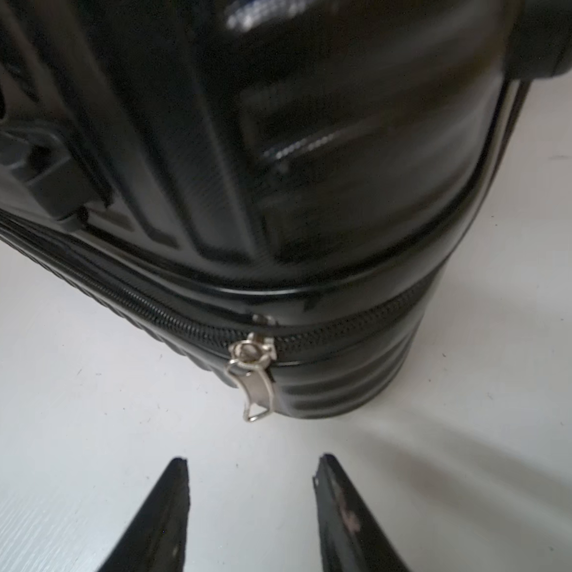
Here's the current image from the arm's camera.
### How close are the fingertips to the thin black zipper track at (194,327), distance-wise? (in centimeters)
4.9

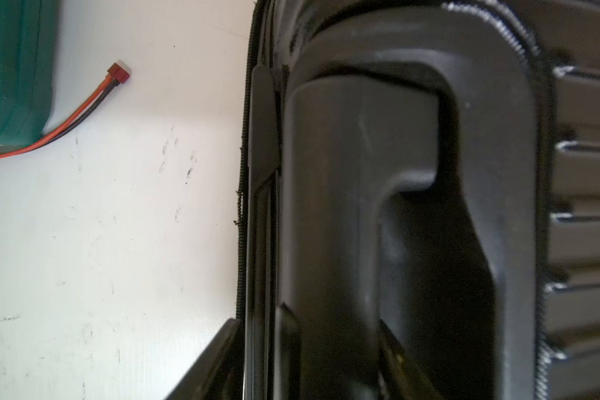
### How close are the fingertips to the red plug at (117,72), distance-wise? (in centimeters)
25.7

